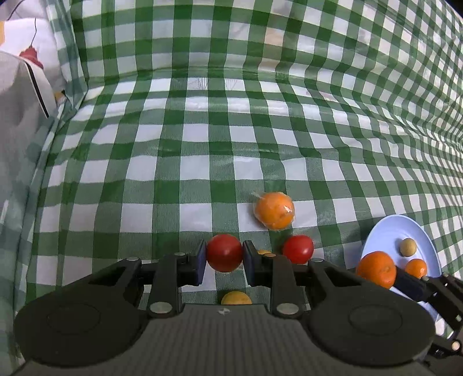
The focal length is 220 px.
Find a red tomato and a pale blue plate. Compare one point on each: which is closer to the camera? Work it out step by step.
Red tomato: at (224, 251), depth: about 13.9 cm
Pale blue plate: at (391, 230), depth: about 22.5 cm
Compare the depths: 13.9 < 22.5
Answer: red tomato
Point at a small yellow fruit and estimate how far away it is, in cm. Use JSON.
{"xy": [233, 296], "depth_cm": 16.8}
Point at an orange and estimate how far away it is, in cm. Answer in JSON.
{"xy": [376, 267], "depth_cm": 13.3}
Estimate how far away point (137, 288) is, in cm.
7.9
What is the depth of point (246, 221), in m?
0.223
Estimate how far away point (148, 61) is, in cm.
29.2
